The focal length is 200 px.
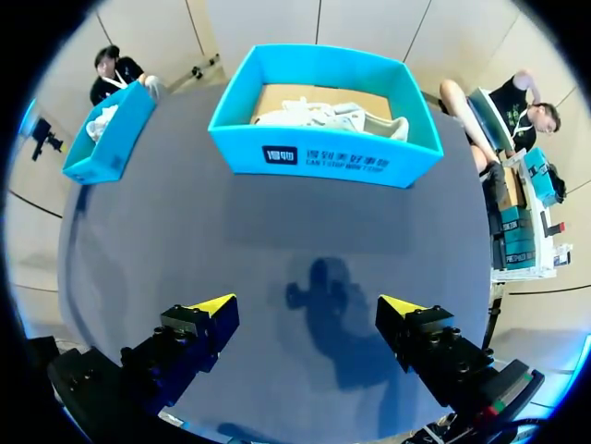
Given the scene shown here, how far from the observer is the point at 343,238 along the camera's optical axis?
0.352 meters

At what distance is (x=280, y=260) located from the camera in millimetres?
338

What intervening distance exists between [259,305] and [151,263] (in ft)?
0.859

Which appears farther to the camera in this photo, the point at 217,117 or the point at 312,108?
the point at 312,108

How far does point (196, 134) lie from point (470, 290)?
789mm

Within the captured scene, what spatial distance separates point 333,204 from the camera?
0.364 metres

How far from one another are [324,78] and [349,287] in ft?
1.665

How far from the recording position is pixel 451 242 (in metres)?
0.360

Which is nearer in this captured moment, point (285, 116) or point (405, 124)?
point (405, 124)

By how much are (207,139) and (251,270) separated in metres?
0.327

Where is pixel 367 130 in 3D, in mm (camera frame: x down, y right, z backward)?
(-178, 109, -317)

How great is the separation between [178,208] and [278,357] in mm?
360

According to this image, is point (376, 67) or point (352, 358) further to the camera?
point (376, 67)

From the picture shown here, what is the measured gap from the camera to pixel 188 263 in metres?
0.326

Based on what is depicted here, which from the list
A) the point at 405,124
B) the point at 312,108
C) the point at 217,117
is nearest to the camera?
the point at 217,117

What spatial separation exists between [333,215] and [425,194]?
8.86 inches

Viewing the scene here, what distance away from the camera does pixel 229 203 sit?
35.6cm

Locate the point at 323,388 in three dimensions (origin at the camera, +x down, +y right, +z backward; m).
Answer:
(0.314, 0.030, -0.285)

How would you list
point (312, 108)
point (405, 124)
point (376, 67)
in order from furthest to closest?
1. point (376, 67)
2. point (312, 108)
3. point (405, 124)

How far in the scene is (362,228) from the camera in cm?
35.7

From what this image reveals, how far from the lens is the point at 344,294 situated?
32.9 centimetres

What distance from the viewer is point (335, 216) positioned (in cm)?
35.9

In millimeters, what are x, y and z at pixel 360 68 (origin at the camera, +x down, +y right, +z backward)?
(-399, 132, -356)
